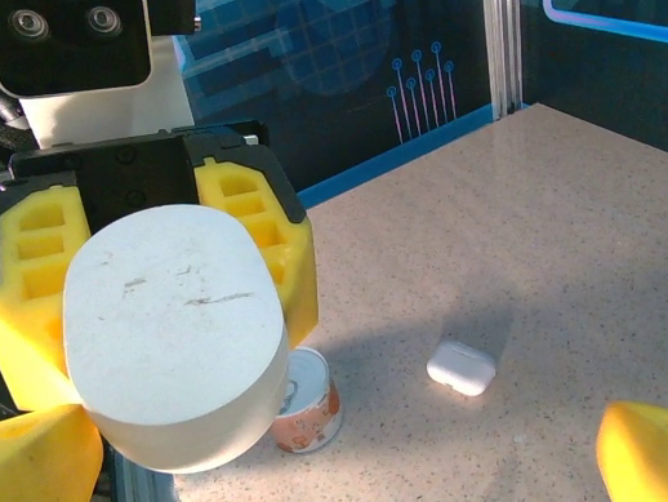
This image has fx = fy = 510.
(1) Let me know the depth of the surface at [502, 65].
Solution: 84 centimetres or so.
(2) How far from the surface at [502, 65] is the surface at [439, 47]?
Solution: About 12 centimetres.
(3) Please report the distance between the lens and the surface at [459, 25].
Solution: The surface at [459, 25] sits about 80 centimetres away.
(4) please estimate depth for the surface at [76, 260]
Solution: Somewhere near 11 centimetres.
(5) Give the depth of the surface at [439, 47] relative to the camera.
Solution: Around 81 centimetres.
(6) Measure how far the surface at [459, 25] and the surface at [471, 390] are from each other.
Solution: Around 61 centimetres, point to point.
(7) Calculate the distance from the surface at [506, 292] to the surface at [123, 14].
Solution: They're about 48 centimetres apart.
